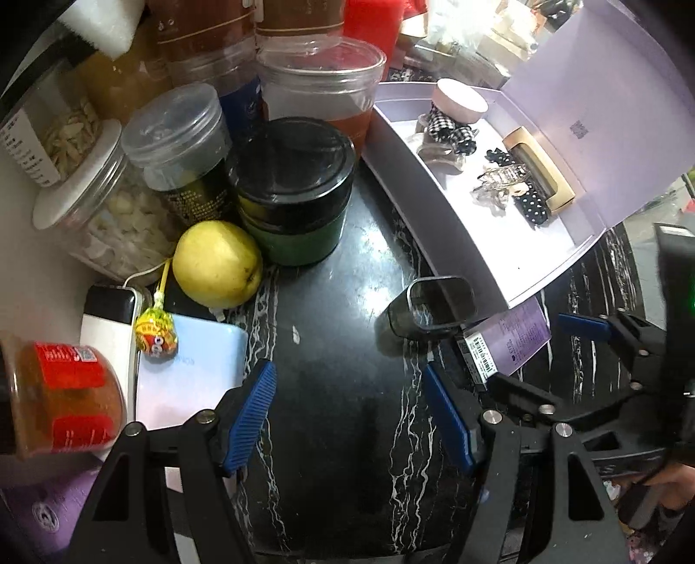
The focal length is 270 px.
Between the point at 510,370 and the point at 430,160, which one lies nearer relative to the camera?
the point at 510,370

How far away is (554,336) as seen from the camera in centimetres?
20.2

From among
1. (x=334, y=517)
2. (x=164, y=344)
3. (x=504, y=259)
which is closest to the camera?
(x=164, y=344)

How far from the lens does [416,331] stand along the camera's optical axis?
155 millimetres

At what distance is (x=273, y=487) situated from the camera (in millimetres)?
145

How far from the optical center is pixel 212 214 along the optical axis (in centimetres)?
15.0

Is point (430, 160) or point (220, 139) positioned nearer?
point (220, 139)

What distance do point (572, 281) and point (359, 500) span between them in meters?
0.310

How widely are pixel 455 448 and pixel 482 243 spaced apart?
19.4cm

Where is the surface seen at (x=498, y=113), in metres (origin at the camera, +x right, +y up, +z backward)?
(0.206, 0.242, -0.256)

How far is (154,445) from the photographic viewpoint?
0.058 metres

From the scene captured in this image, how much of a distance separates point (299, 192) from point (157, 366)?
13.2 cm

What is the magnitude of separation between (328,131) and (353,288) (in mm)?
109

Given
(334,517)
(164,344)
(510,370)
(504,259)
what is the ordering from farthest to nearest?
(504,259) → (510,370) → (334,517) → (164,344)

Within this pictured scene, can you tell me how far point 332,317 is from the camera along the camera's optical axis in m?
0.185

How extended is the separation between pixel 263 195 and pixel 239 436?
0.104 metres

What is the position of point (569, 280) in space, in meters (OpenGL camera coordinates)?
(0.255, 0.014, -0.224)

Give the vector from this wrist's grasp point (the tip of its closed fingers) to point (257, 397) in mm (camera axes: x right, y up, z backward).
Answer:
(-33, -5, 39)

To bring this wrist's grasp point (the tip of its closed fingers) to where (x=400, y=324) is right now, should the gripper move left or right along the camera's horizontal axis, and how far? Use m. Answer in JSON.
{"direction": "right", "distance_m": 0.036}

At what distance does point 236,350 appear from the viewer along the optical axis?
145 mm

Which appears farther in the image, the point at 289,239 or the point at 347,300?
the point at 347,300

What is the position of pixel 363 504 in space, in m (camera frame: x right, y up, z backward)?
(0.013, -0.154, -0.148)

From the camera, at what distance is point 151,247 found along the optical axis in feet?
0.490

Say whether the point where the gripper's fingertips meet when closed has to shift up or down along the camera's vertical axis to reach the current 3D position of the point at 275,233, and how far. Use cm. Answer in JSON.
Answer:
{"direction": "up", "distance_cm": 6.7}

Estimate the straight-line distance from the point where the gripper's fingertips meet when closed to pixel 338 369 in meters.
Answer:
0.048

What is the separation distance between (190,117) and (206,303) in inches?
4.22

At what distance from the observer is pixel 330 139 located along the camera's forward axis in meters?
0.132
